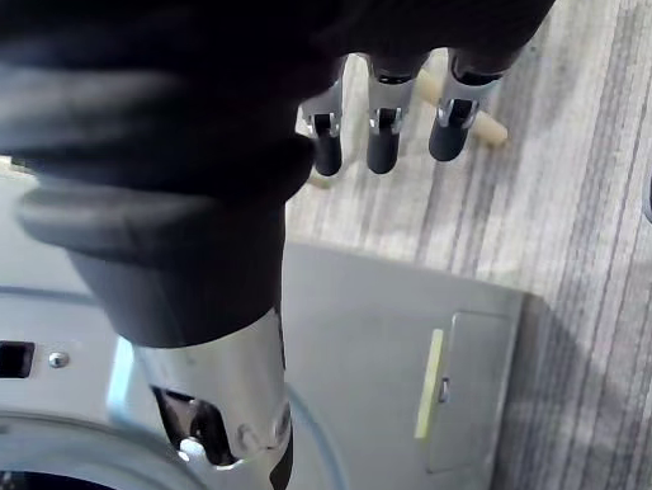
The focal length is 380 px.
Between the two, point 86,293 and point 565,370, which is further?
point 565,370

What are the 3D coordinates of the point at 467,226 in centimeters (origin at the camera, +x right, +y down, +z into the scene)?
(20.1, -2.6, 53.8)

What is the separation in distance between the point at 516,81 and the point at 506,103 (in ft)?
0.097

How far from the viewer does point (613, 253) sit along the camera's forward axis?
0.380 m

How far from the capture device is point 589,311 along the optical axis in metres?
0.388

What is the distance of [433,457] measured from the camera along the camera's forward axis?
324 mm

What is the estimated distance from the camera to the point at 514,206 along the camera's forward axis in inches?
19.01

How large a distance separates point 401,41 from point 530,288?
1.459 ft

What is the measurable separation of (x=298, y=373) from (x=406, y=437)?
123 mm

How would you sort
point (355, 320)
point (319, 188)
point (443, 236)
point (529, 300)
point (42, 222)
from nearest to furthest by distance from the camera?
point (42, 222), point (355, 320), point (529, 300), point (443, 236), point (319, 188)

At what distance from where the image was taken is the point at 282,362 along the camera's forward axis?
0.315ft

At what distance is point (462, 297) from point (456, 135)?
226 millimetres

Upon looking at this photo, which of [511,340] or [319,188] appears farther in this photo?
[319,188]

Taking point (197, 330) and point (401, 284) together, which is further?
point (401, 284)

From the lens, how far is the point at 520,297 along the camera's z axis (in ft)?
1.329

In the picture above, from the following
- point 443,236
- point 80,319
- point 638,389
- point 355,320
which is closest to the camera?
point 80,319

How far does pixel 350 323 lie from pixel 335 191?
60.5cm

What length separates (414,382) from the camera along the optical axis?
1.015ft

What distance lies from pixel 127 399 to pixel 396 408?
0.636 feet

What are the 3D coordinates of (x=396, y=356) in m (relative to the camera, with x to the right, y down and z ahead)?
(0.056, 0.088, 0.299)

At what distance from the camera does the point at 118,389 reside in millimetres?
200

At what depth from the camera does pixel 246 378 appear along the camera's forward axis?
0.265 ft

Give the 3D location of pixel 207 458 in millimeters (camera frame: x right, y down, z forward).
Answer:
(-28, 51, 91)
